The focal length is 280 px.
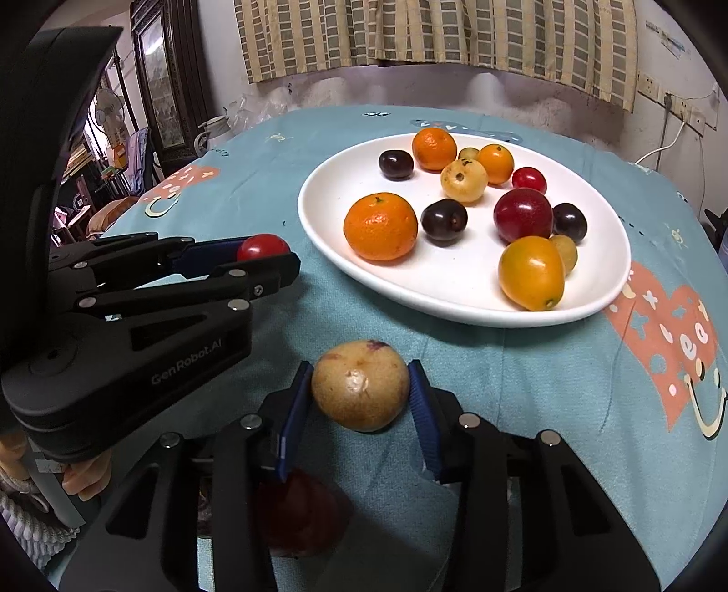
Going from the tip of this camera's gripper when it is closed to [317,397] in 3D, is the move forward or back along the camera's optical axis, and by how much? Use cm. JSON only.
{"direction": "back", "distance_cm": 2.2}

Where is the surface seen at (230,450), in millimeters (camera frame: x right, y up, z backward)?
(-35, -41, -61)

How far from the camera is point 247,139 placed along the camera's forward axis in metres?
0.434

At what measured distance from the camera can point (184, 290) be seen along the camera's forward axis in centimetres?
8.1

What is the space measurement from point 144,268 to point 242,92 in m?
1.466

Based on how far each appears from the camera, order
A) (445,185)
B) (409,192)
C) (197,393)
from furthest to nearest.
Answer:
(409,192)
(445,185)
(197,393)

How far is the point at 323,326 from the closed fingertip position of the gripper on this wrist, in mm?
38

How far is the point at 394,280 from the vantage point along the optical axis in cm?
16.0

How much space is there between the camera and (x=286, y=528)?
0.064 metres

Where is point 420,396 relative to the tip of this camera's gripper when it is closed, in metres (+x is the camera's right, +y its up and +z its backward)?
(0.020, 0.001, 0.035)

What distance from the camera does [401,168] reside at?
0.768 ft

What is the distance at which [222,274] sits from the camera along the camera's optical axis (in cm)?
10.6

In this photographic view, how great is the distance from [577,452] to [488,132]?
41.1 cm

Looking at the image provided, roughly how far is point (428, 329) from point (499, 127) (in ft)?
1.322

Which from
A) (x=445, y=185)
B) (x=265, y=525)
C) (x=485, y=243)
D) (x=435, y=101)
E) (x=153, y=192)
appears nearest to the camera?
(x=265, y=525)

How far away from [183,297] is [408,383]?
0.091 m

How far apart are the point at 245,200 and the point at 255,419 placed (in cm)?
25.2

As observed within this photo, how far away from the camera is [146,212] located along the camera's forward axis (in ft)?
0.948

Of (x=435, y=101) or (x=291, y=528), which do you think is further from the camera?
(x=435, y=101)

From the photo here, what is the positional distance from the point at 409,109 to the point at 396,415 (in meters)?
0.545

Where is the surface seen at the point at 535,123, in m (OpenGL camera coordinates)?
(0.585, 0.582, -0.662)

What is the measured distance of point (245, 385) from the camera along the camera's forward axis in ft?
0.436

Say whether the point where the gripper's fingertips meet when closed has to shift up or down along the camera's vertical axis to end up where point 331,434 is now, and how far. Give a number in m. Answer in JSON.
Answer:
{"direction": "down", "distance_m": 0.024}

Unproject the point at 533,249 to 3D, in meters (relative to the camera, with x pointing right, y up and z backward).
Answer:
(0.085, 0.024, -0.118)

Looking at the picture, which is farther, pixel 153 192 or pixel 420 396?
pixel 153 192

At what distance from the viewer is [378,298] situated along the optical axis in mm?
161

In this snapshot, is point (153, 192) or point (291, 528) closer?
point (291, 528)
